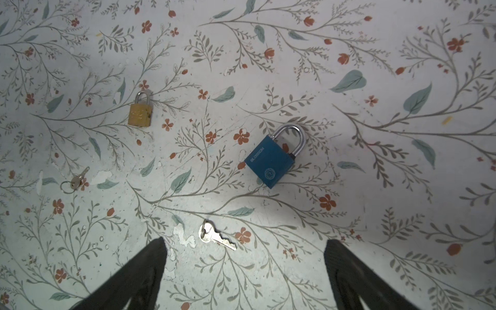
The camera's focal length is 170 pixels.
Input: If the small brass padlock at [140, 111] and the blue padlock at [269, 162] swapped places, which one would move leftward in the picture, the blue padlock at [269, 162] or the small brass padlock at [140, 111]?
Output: The blue padlock
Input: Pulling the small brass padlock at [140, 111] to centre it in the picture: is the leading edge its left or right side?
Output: Right
